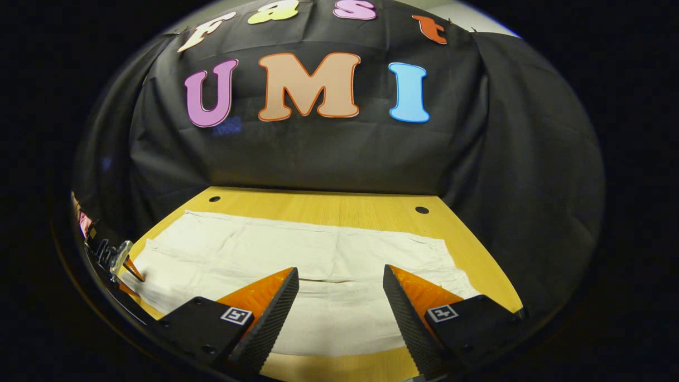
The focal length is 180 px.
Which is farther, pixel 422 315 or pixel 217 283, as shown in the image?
pixel 217 283

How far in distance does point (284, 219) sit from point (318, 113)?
1.290ft

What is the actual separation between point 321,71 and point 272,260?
638 mm

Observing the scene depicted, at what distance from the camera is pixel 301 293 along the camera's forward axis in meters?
0.27

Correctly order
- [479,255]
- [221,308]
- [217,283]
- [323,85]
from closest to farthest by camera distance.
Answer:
1. [221,308]
2. [217,283]
3. [479,255]
4. [323,85]

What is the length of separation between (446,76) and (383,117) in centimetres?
38.9

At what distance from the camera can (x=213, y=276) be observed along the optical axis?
0.843 feet

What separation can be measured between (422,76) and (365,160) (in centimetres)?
45.5

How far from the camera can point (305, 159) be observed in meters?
0.60

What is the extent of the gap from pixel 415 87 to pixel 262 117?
1.825 ft

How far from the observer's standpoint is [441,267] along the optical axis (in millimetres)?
332

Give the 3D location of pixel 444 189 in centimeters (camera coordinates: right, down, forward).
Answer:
(46.6, -0.9, 69.2)

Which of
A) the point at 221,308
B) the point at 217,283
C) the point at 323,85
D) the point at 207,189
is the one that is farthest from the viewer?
the point at 207,189

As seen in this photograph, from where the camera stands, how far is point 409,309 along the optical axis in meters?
0.08

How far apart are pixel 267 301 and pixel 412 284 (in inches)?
4.01

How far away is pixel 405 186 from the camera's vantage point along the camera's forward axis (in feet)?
2.20

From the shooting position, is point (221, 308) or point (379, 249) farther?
point (379, 249)

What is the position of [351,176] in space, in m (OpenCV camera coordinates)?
(0.042, -0.060, 0.640)

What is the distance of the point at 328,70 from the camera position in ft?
1.53

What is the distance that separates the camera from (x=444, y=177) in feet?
2.18

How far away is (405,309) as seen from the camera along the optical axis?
8.2 centimetres

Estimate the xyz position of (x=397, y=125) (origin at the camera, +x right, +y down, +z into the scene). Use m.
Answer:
(0.201, -0.257, 0.561)

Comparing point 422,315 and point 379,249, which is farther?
point 379,249
